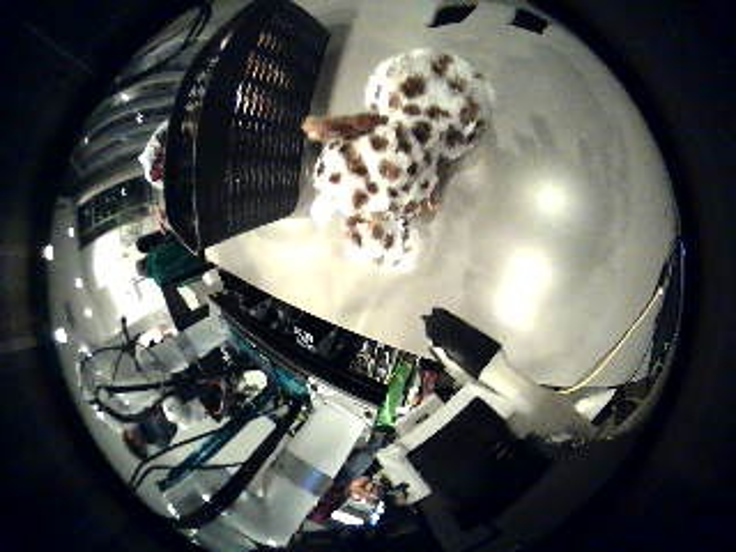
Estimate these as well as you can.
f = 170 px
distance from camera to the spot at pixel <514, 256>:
0.14 meters
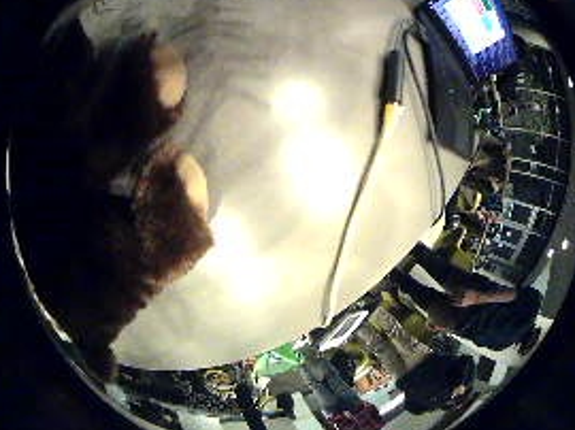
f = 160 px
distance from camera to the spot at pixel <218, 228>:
0.10 meters
